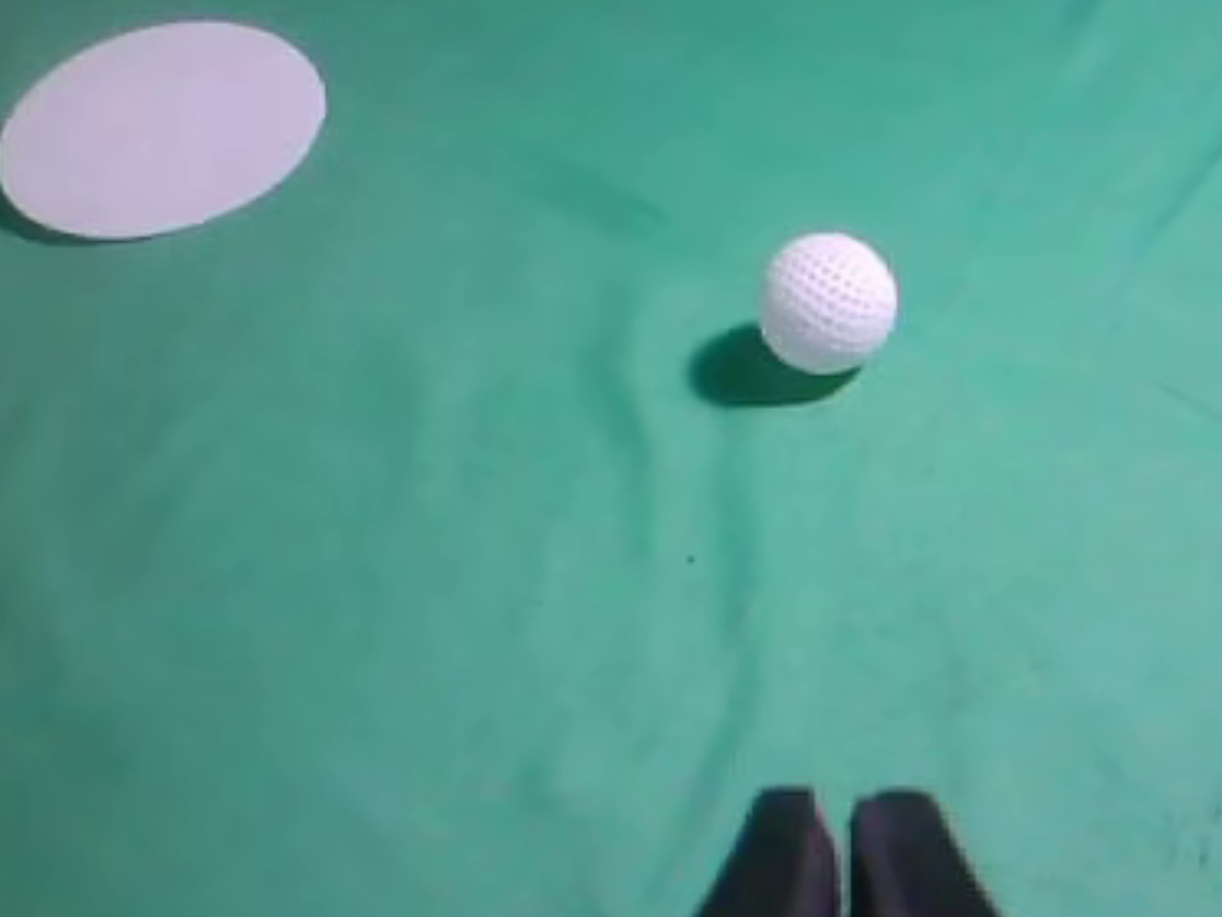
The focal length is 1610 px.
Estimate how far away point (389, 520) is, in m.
0.465
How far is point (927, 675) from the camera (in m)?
0.398
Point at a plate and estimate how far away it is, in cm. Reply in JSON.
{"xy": [162, 129], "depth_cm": 61.8}
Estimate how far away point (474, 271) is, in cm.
54.3
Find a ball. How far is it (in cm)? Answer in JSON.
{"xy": [829, 304], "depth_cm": 45.4}
